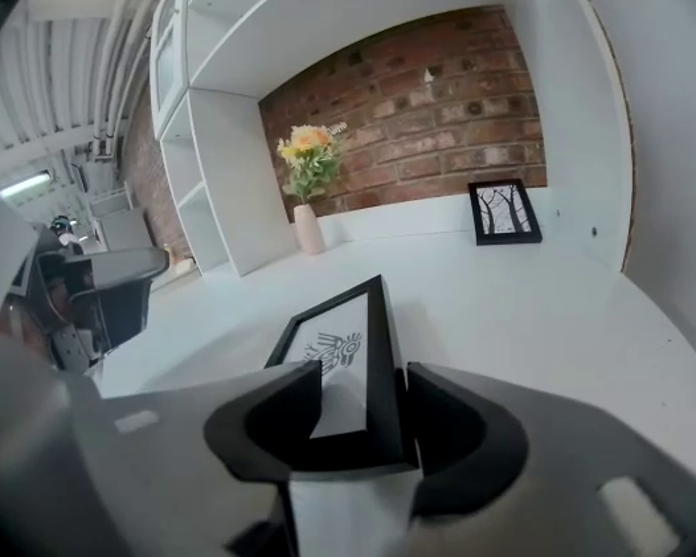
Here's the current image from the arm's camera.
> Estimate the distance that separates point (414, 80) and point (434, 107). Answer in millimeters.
89
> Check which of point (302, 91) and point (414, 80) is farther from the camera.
point (302, 91)
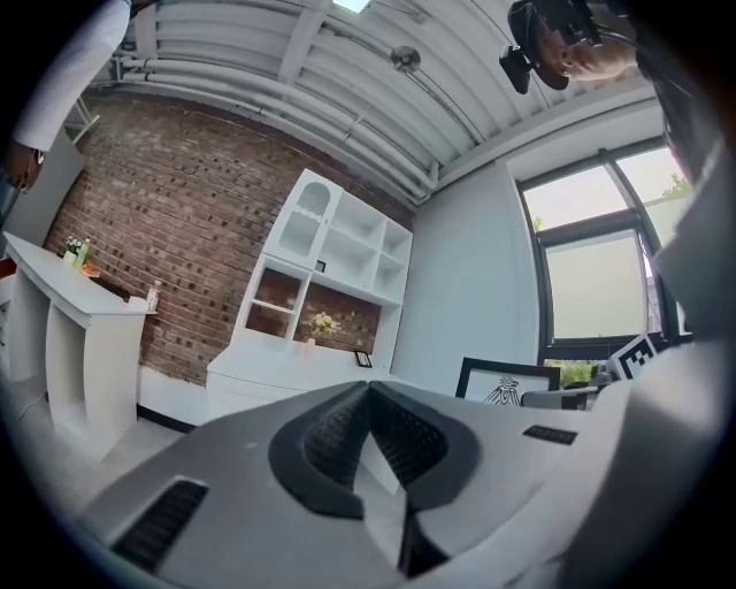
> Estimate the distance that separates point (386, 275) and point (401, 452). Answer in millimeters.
1457
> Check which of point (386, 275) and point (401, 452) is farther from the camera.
point (386, 275)
